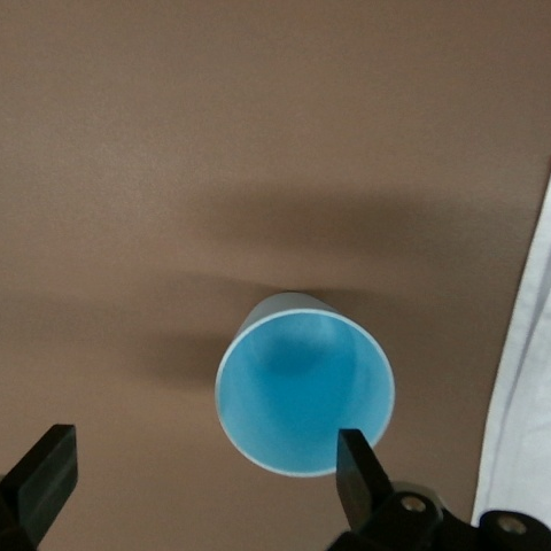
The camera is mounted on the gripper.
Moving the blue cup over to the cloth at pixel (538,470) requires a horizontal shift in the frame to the right.
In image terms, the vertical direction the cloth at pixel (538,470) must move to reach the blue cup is up.
